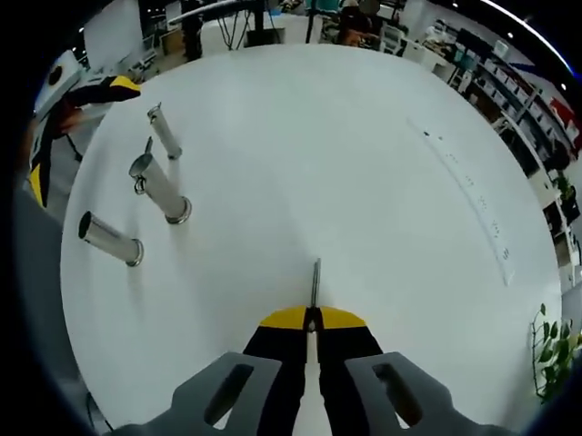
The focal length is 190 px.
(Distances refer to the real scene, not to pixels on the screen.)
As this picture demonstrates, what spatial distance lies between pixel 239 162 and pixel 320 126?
99 millimetres

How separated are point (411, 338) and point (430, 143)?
0.821 feet

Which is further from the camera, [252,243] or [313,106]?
[313,106]

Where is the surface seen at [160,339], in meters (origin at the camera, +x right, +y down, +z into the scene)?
(-0.108, 0.089, 0.094)

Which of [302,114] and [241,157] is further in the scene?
[302,114]

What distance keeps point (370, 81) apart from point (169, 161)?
1.205ft

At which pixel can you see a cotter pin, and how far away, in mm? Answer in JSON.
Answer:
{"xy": [314, 282], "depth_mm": 128}

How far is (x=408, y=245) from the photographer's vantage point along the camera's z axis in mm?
147

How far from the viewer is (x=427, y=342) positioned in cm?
11.2

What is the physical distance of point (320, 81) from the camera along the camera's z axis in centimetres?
25.5

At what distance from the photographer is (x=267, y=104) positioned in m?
0.21

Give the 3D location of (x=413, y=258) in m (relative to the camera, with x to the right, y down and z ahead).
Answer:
(0.093, 0.031, 0.142)

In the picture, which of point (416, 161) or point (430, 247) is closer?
point (430, 247)

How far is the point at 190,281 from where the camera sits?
0.387 feet

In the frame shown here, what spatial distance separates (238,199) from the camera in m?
0.15

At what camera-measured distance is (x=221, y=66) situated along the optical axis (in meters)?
0.28

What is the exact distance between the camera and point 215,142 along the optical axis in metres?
0.17

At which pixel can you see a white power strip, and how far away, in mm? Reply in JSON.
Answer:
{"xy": [464, 185], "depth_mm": 192}

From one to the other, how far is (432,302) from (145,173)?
23.2 centimetres
